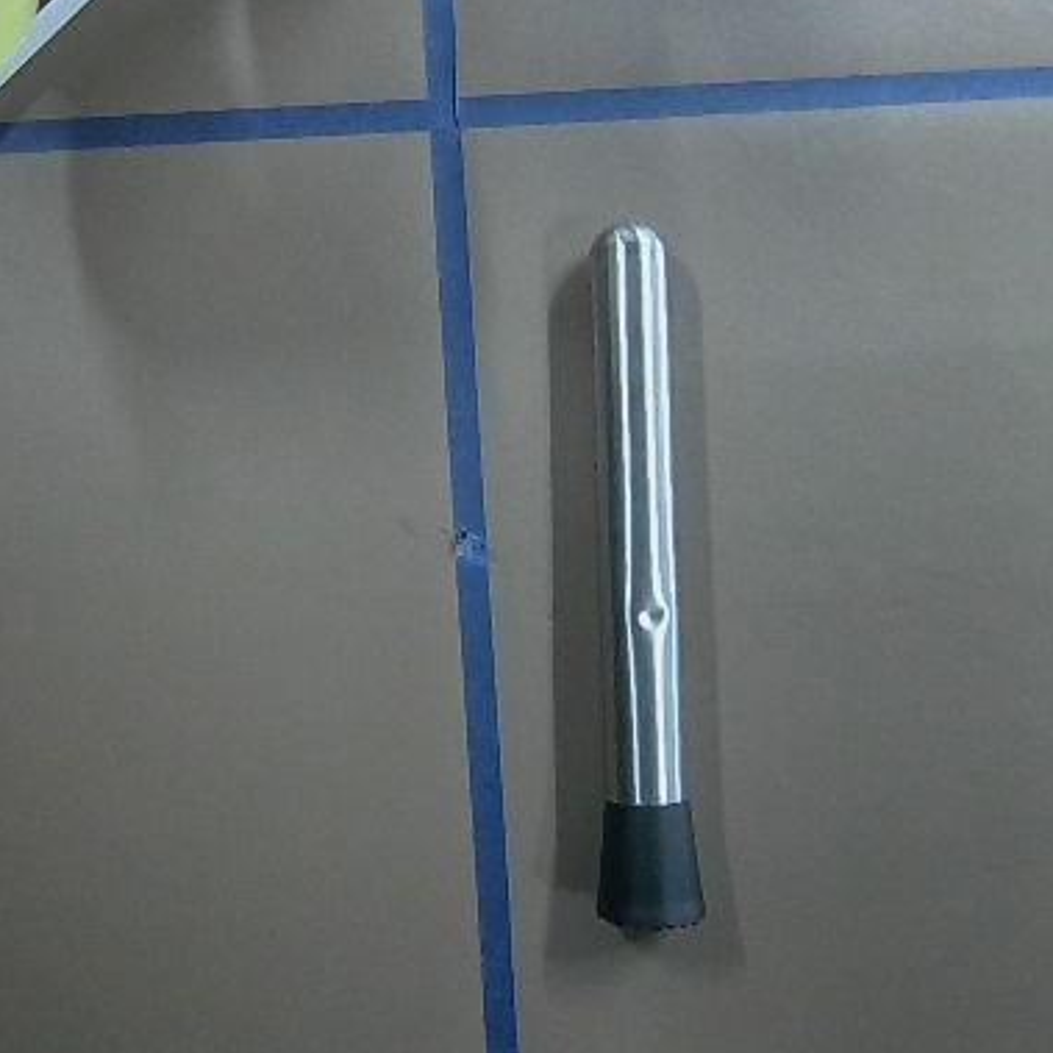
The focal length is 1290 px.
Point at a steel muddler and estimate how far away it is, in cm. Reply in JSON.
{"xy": [637, 584], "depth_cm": 38.1}
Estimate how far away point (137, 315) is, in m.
0.40
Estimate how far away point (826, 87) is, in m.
0.40
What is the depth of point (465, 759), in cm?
39.7
